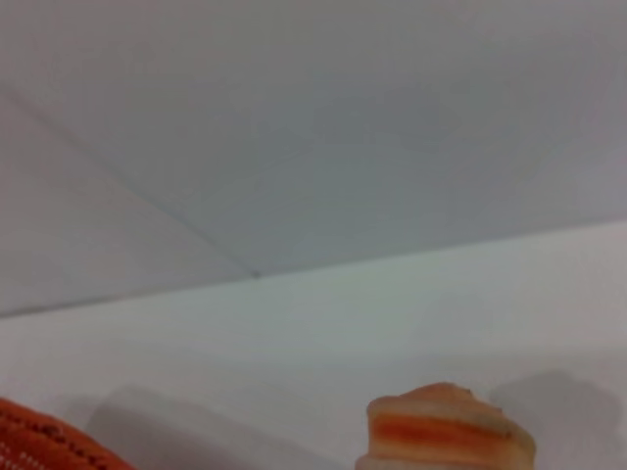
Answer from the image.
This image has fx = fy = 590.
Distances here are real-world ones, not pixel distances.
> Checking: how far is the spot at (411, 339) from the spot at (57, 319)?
about 43.8 cm
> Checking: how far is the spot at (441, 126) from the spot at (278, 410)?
about 26.5 cm
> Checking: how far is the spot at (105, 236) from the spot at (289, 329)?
about 17.6 cm
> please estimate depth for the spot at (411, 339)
about 45.5 cm
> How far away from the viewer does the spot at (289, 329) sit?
about 51.5 cm
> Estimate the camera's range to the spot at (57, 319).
about 68.6 cm
